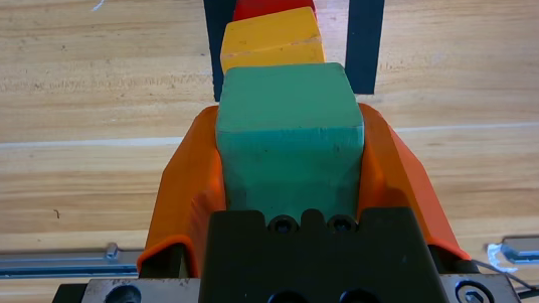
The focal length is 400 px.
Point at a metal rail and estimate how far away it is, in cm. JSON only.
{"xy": [30, 258], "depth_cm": 33.0}
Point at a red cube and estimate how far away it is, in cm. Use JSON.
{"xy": [274, 3], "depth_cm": 20.5}
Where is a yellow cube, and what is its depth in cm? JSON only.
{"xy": [272, 40], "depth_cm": 15.6}
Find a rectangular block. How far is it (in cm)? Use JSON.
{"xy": [290, 139], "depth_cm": 11.1}
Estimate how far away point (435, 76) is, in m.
0.246
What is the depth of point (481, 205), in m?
0.304
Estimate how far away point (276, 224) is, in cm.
8.3
